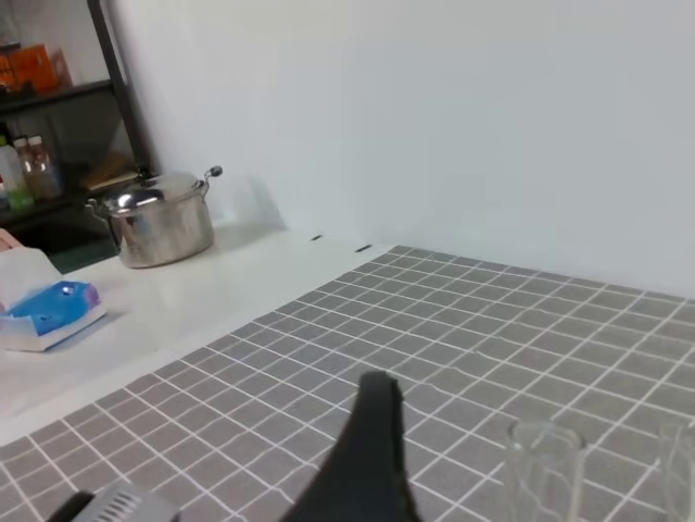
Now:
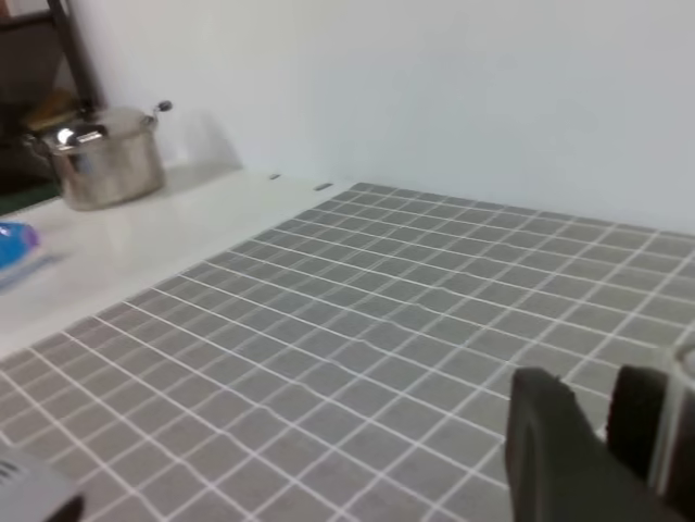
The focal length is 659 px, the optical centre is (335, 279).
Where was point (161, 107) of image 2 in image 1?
[212, 172]
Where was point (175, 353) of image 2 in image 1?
[229, 411]
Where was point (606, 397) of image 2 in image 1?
[633, 463]
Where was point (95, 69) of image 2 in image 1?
[149, 134]
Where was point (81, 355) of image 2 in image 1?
[143, 411]
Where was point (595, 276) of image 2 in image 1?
[625, 344]
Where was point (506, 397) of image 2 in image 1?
[539, 461]
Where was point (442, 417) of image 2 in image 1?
[479, 479]
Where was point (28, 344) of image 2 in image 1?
[94, 399]
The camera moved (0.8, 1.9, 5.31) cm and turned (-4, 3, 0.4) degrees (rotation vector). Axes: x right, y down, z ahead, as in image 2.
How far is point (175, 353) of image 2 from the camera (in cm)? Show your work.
Match in image 1: (229, 411)
Lens distortion: small
With the camera's turn undone = (229, 411) rotated by (4, -3, -0.4) degrees = (195, 366)
Shift in x = 195 - 175 = 20 px
Pixels from centre = 195 - 335 = -140 px
Depth = (focal length * move right - pixels from centre * move ahead) / shift = (659 * 0.8 - (-140) * 5.31) / 20 = (527.2 - (-743.4)) / 20 = 1270.6 / 20 = 63.5 cm
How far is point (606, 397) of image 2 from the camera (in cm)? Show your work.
Match in image 1: (633, 463)
Lens distortion: small
With the camera's turn undone = (633, 463) rotated by (4, -3, -0.4) degrees = (589, 409)
Shift in x = 589 - 606 = -17 px
Pixels from centre = 589 - 335 = 254 px
Depth = (focal length * move right - pixels from centre * move ahead) / shift = (659 * 0.8 - 254 * 5.31) / (-17) = (527.2 - 1348.74) / (-17) = -821.54 / (-17) = 48.3 cm
